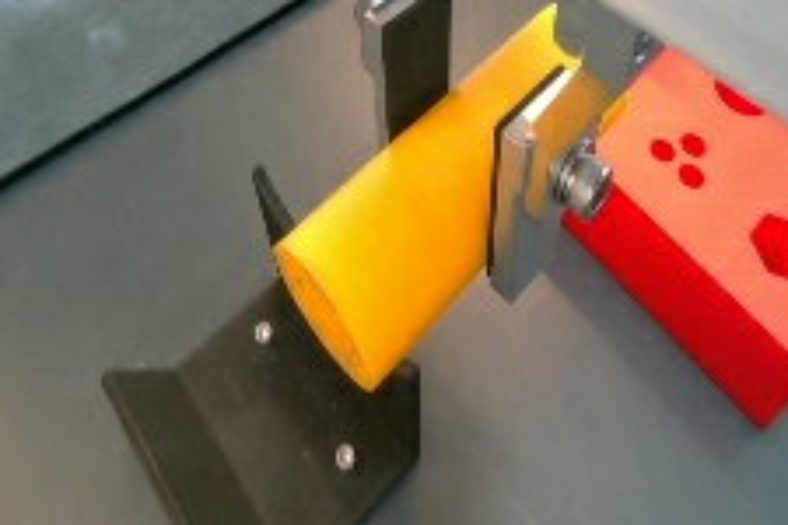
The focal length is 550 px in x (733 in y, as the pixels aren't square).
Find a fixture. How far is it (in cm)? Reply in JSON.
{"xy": [250, 460], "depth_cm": 28.2}
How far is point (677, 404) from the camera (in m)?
0.310
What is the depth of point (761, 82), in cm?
6.2
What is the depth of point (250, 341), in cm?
31.1
